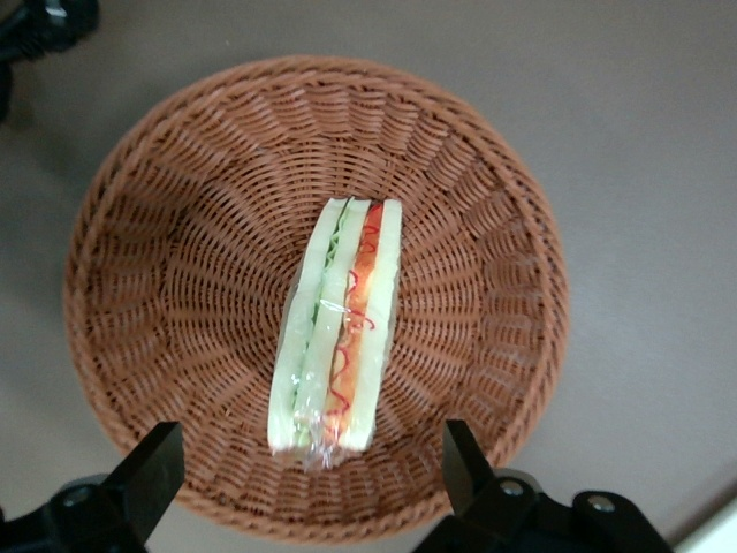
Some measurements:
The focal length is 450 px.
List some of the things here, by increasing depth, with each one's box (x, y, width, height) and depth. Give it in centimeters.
1. wrapped sandwich: [268, 198, 134, 270], 21.7 cm
2. brown wicker basket: [64, 56, 504, 487], 29.1 cm

